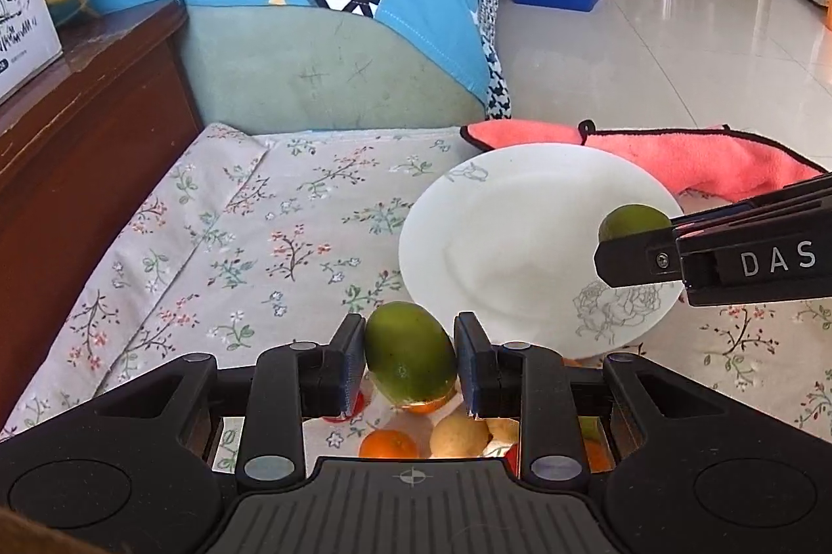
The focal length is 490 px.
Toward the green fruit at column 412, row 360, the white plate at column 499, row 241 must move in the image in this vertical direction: down.
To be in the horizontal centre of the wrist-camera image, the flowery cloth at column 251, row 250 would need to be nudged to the right.
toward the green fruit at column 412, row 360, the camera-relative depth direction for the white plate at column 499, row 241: closer
